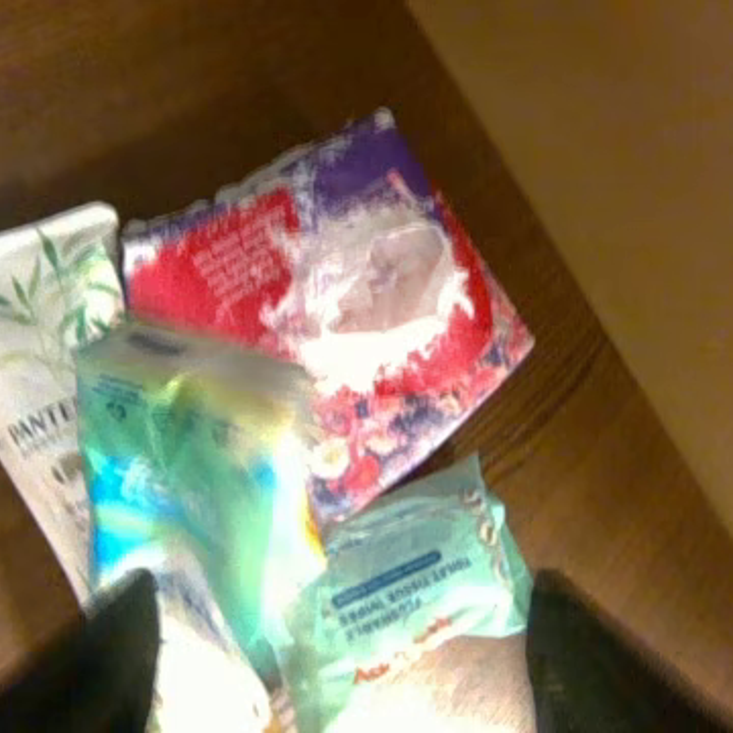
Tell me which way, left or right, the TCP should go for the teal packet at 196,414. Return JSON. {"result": "left"}
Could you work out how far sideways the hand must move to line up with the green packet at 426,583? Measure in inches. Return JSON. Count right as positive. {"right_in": 1.4}
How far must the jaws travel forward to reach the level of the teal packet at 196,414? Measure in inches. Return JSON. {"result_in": 3.4}
